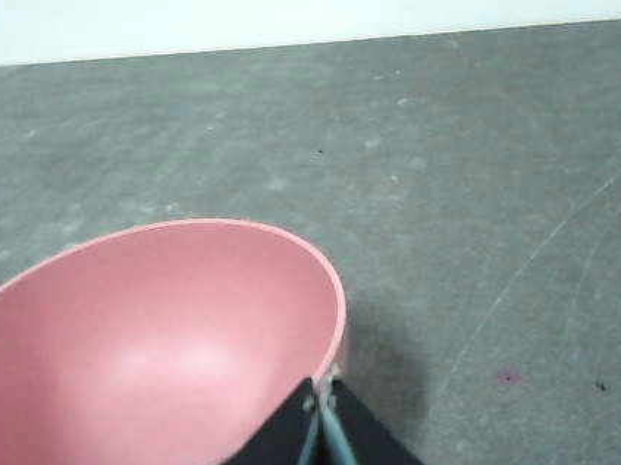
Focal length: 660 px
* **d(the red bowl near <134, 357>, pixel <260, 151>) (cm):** 28
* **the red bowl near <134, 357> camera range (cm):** 28
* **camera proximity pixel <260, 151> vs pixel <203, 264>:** pixel <203, 264>
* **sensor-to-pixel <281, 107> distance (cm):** 60
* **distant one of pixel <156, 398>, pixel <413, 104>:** pixel <413, 104>
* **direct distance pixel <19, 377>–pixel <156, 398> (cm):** 6
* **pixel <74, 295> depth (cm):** 27
